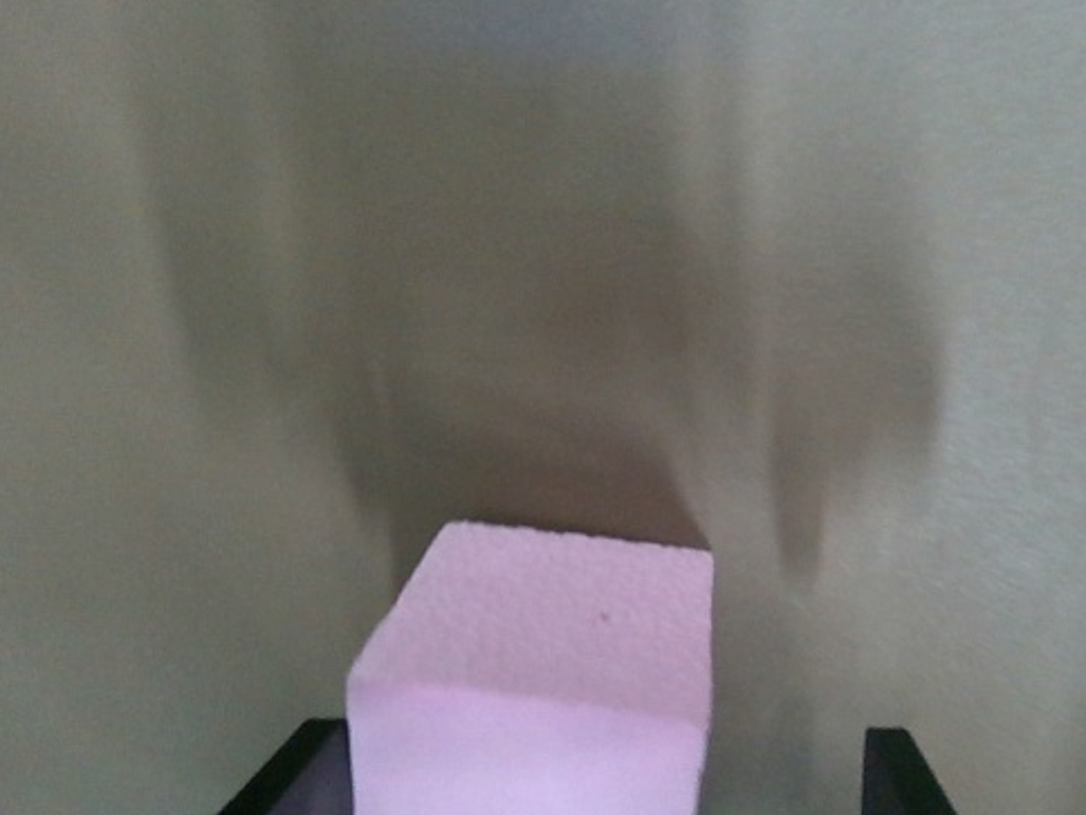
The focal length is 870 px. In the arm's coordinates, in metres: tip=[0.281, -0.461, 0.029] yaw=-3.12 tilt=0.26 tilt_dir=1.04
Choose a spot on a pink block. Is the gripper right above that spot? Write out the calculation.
Pink block: pixel (530, 692)
Spot straight below the gripper: (609, 771)
Gap right in the picture ≈ -0.005 m
Gap up in the picture ≈ 0.034 m
Picture right, in the arm's axes = (cos(yaw), sin(yaw)) = (cos(-3.12), sin(-3.12)) = (-1.000, -0.022)
Picture up, in the arm's axes = (-sin(yaw), cos(yaw)) = (0.022, -1.000)
Move = gap right · picture right + gap up · picture up = -0.005 · (-1.000, -0.022) + 0.034 · (0.022, -1.000) = (0.006, -0.034) m
Target = tip + move = (0.281, -0.461) + (0.006, -0.034) = (0.287, -0.495) m
Length of the move = √(0.006² + (-0.034)²) = 0.035 m
Lined up (within 0.02 m)? 0.035 ≥ 0.02, so no
